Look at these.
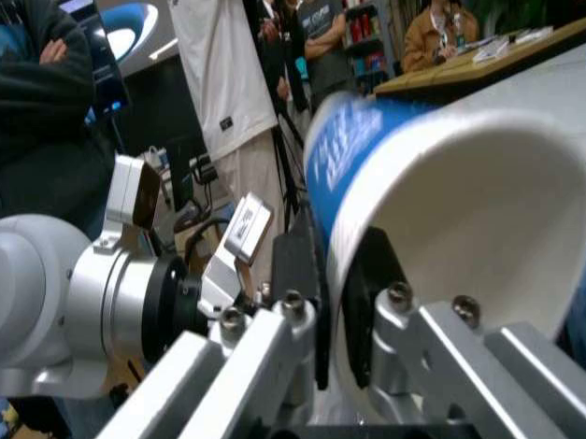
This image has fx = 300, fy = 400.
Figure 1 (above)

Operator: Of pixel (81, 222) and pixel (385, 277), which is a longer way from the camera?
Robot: Pixel (81, 222).
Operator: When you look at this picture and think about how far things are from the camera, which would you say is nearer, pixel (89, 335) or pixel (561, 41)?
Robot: Pixel (89, 335).
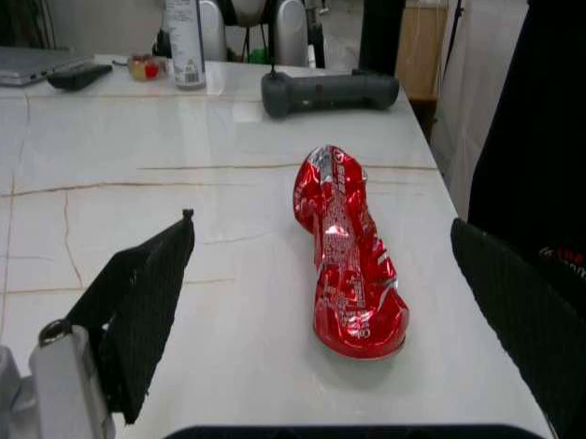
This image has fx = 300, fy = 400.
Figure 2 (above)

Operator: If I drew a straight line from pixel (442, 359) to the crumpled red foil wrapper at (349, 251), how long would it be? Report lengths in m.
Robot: 0.06 m.
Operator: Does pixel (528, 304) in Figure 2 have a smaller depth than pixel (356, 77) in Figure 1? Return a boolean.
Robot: True
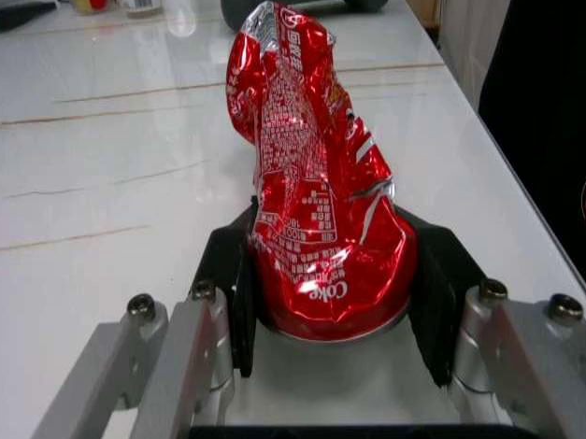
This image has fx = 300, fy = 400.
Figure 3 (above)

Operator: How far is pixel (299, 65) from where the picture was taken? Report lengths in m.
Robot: 0.13 m.
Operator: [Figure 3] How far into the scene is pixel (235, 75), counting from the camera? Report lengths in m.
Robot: 0.14 m.
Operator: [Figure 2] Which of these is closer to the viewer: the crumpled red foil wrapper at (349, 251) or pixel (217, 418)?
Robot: Pixel (217, 418).
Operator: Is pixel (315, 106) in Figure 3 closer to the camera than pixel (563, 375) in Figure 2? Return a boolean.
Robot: False
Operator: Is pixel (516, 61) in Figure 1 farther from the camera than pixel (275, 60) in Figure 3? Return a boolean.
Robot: True
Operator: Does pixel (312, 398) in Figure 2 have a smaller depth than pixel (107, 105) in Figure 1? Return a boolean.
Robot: True
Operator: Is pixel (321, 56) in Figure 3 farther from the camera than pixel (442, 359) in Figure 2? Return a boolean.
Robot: False
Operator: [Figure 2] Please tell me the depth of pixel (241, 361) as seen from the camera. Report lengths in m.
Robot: 0.15 m.
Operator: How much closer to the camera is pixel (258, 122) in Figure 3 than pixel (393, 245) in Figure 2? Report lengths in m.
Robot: 0.09 m.
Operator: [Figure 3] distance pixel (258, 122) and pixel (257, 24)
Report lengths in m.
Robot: 0.04 m.
